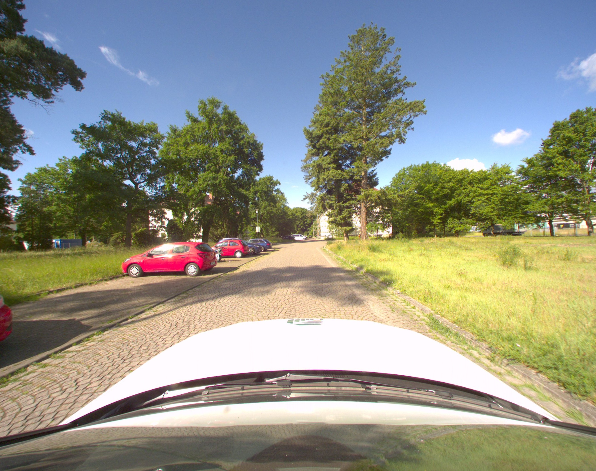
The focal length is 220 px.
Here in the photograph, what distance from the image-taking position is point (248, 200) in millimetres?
42734

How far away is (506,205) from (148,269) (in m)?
39.7

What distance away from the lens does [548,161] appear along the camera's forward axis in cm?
2121

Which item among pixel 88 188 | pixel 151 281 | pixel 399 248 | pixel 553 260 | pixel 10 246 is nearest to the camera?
pixel 151 281

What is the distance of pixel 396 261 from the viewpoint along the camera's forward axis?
10350 mm

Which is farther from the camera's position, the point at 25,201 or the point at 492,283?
the point at 25,201

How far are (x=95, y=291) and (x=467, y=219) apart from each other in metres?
40.6

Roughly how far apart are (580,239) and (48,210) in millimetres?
68307

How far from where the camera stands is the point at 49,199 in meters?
40.3

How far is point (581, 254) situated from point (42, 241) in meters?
61.4

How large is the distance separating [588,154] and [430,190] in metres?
17.3

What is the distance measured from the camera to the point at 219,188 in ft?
117

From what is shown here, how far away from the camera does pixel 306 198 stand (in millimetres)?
36880

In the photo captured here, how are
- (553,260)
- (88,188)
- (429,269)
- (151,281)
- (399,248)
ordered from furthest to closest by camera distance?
(88,188)
(399,248)
(553,260)
(151,281)
(429,269)

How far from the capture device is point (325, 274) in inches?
340

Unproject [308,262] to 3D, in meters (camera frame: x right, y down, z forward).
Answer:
(0.38, 1.57, 12.40)

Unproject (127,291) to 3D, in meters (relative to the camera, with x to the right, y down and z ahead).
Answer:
(-5.63, 1.82, 7.19)

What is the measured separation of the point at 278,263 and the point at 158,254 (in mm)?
5694

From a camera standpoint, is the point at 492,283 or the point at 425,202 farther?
the point at 425,202

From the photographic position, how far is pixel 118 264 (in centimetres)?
1070

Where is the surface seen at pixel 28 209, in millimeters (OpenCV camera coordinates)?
(-44820, -3948, 36569)

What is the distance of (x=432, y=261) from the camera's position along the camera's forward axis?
1042 cm
